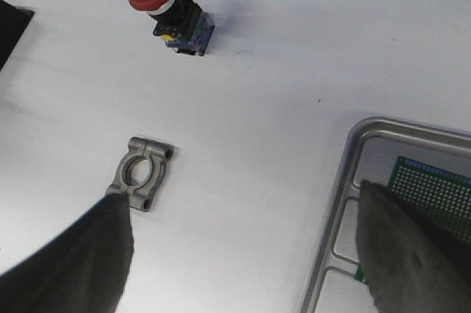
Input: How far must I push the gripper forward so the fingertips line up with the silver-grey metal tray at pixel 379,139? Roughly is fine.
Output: 6 inches.
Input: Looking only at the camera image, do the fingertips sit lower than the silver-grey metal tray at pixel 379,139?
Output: Yes.
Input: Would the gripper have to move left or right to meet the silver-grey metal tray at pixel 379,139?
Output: Right.
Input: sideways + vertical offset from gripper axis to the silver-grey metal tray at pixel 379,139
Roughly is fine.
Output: 4 inches to the right, 2 inches down.
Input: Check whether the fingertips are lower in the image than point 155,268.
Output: No.
